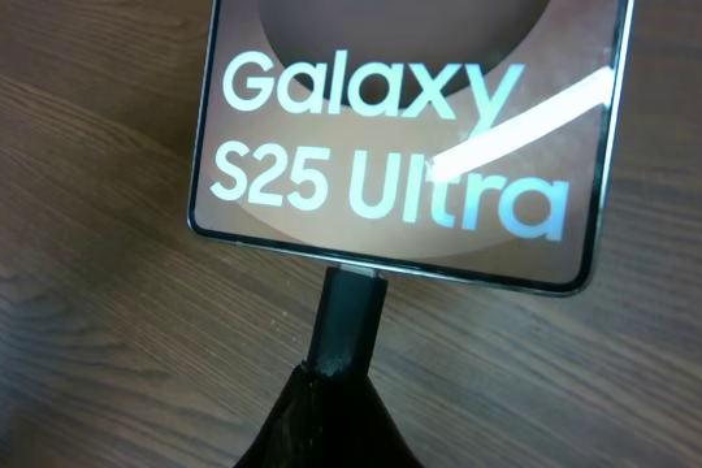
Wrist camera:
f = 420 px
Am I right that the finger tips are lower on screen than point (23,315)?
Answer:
yes
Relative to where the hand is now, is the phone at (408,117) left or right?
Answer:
right
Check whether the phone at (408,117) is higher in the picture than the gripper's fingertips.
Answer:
yes
